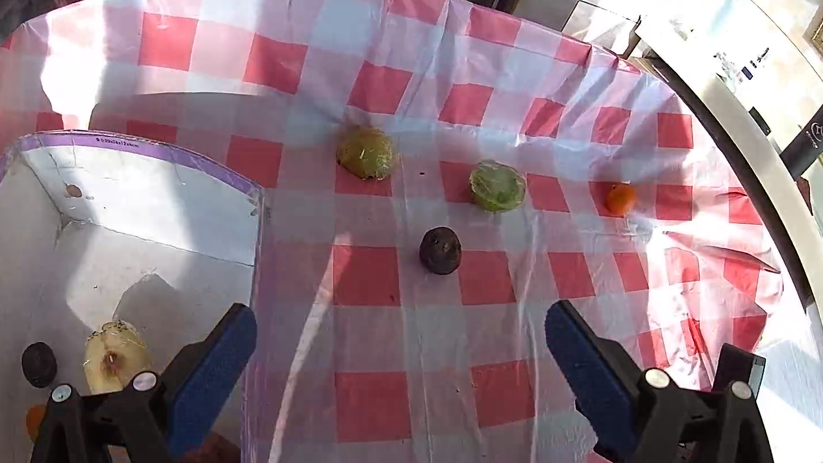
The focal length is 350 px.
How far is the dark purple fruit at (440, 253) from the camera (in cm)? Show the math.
Actual span: about 4.2 cm
Endpoints: (440, 226), (440, 275)
Apparent span = 275 - 226 = 49 px
Depth = focal length * actual span / apparent span = 350 * 4.2 / 49 = 30.0 cm
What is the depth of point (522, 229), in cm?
37.0
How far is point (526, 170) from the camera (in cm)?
42.6
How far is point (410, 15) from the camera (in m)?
0.291
